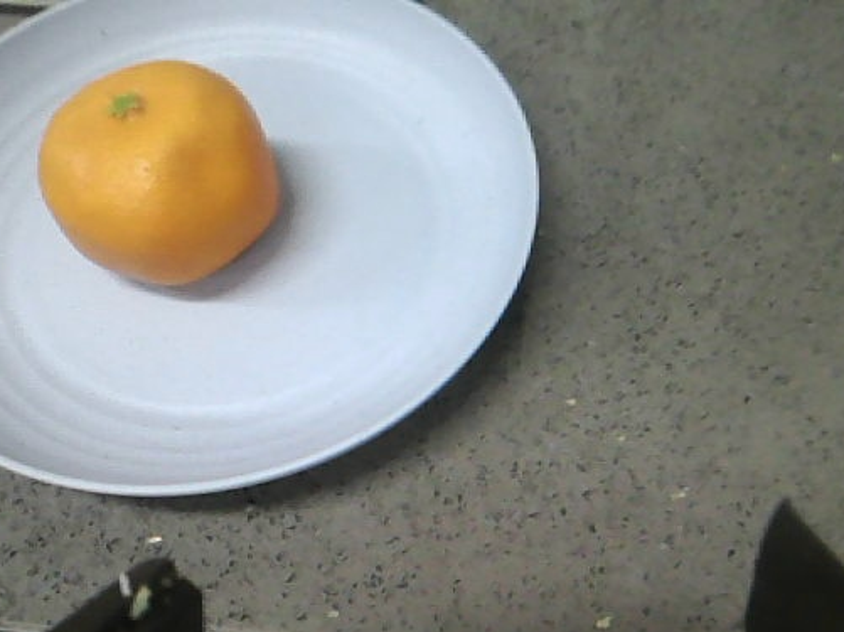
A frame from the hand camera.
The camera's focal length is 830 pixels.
fingertip-to-plate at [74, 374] distance: 215 mm
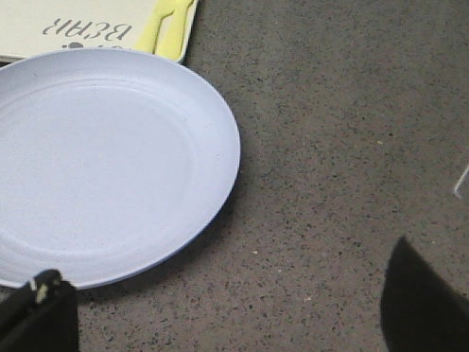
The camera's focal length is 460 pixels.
fingertip-to-plate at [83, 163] distance: 268 mm
